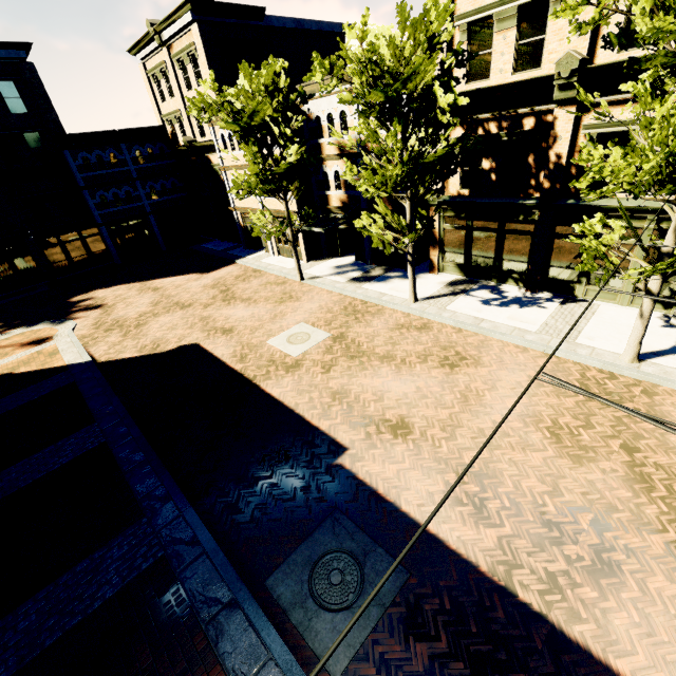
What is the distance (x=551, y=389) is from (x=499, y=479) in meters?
3.90

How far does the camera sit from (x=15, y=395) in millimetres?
13430

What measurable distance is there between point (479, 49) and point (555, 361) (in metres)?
12.1

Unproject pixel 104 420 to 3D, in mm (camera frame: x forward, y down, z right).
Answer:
(11375, 2790, -7874)

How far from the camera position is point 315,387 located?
11.7 m

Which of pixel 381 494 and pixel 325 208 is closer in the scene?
pixel 381 494

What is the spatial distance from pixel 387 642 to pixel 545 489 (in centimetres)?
460

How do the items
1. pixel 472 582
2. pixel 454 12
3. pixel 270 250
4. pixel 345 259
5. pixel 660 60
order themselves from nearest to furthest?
1. pixel 472 582
2. pixel 660 60
3. pixel 454 12
4. pixel 345 259
5. pixel 270 250

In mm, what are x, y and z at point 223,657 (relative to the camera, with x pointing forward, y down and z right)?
(5668, 5358, -1922)

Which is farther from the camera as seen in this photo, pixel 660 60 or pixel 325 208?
pixel 325 208

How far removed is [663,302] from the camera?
12.3 m

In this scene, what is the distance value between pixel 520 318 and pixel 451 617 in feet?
35.7

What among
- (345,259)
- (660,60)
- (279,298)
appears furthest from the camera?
(345,259)

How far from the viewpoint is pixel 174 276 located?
2469 cm

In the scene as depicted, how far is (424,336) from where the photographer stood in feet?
44.5

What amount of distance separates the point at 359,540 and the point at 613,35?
12.6 metres

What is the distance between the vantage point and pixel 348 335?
1438 centimetres

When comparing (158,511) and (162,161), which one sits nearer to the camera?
(158,511)

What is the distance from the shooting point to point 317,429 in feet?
32.8

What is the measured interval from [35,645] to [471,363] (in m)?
12.5

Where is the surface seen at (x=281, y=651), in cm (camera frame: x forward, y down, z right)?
(563, 522, -94)

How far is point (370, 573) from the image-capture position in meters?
6.57

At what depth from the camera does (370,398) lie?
1084cm
